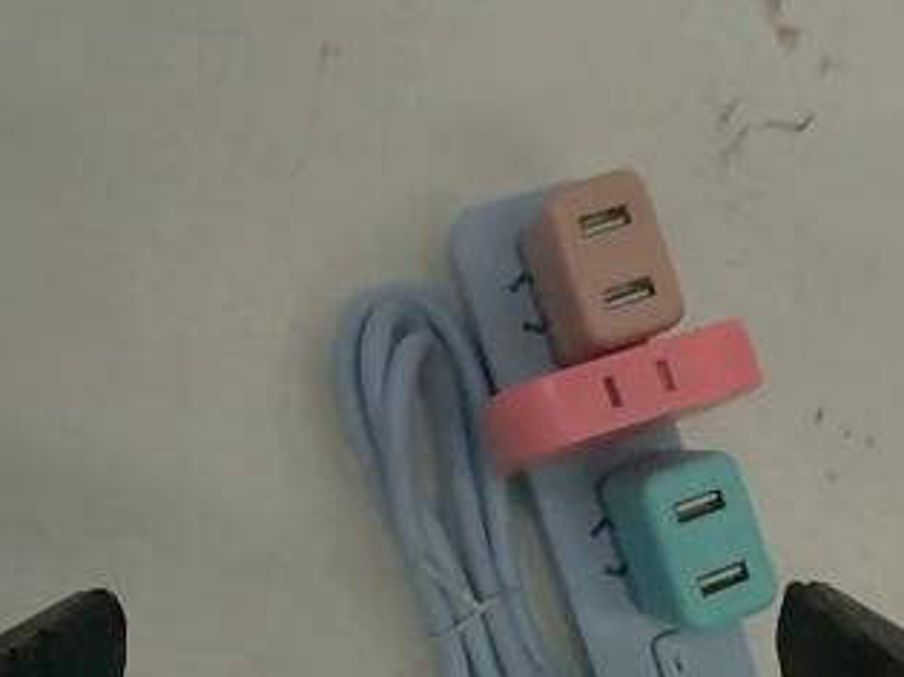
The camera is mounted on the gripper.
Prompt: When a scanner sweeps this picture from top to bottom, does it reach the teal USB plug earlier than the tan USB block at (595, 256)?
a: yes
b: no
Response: b

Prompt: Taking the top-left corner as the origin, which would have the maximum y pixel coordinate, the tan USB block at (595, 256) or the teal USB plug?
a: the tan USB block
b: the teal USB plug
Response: b

